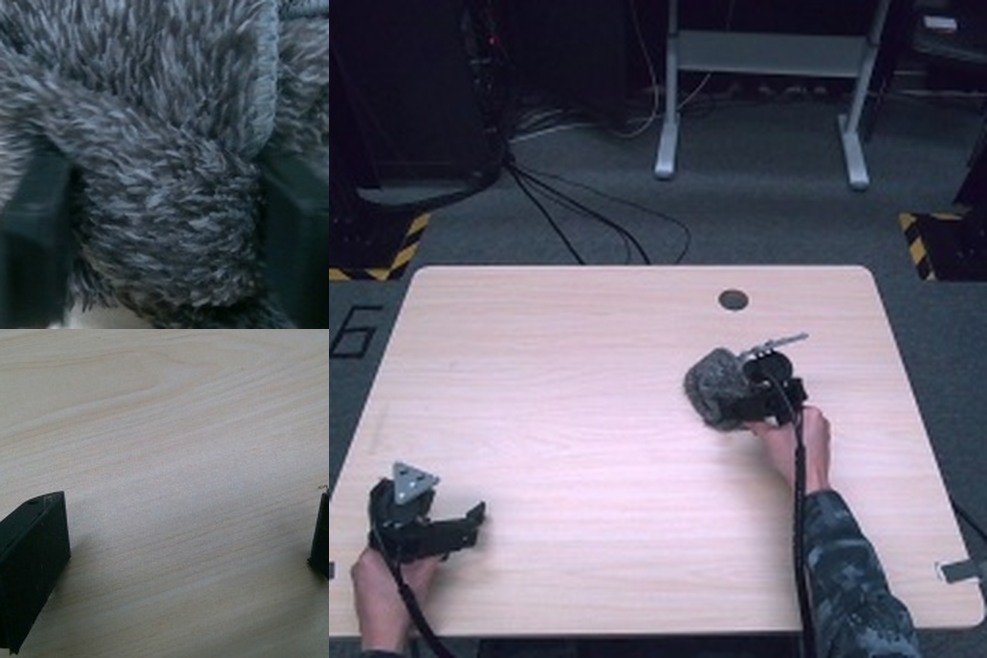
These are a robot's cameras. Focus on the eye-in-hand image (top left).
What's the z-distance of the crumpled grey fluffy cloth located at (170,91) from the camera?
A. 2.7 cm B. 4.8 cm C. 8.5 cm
C.
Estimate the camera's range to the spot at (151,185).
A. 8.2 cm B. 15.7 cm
A.
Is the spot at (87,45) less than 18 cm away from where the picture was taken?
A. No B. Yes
B.
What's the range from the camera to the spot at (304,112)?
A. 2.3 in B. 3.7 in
B.
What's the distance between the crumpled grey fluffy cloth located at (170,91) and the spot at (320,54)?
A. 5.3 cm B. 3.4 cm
B.
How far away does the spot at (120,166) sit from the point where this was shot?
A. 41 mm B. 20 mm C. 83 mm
C.
